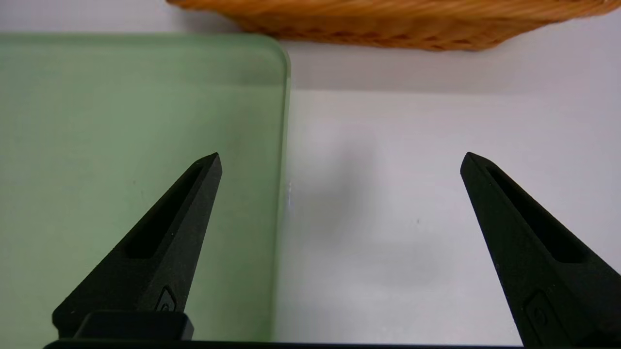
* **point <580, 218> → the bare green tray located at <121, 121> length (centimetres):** 37.5
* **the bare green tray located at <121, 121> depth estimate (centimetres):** 26.6
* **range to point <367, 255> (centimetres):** 23.6
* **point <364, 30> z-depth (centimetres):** 24.1
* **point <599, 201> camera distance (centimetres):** 23.8
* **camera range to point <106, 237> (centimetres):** 24.5
